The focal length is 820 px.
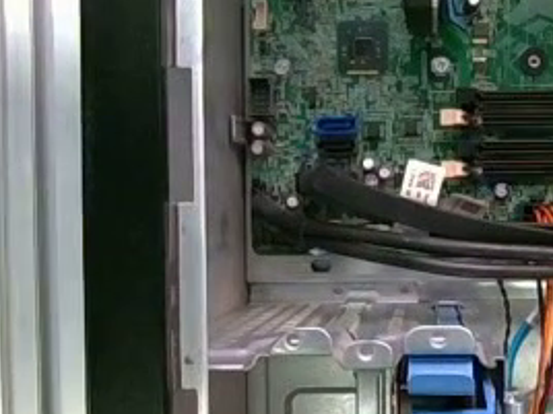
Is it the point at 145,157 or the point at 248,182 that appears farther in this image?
the point at 248,182

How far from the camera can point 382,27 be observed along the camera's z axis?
1.114 feet

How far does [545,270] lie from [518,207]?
0.215 ft

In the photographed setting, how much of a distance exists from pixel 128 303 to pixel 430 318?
3.40 inches

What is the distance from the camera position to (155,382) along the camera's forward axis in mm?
193

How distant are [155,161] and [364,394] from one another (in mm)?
76

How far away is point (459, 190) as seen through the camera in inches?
12.91

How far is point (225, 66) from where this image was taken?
328 mm

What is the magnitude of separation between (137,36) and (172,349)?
73 millimetres

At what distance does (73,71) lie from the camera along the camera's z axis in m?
0.38

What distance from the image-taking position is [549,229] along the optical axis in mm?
268

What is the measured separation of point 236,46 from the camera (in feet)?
1.12

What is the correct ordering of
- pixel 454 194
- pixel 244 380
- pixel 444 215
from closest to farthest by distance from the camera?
pixel 444 215 < pixel 454 194 < pixel 244 380

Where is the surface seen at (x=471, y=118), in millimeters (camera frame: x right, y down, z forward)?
(78, -36, 320)

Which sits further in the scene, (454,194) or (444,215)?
(454,194)

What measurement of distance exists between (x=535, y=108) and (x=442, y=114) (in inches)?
1.62

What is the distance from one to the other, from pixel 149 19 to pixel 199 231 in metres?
0.05

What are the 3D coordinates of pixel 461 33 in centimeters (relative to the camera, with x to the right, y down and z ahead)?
(7.7, -7.2, 33.4)

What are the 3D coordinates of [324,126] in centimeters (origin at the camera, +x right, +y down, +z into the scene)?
(2.0, -3.3, 33.5)

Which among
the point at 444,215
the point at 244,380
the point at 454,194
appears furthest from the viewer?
the point at 244,380

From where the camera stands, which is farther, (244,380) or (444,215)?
(244,380)

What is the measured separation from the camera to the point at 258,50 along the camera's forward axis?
348 mm

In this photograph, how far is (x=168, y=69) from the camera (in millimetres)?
197
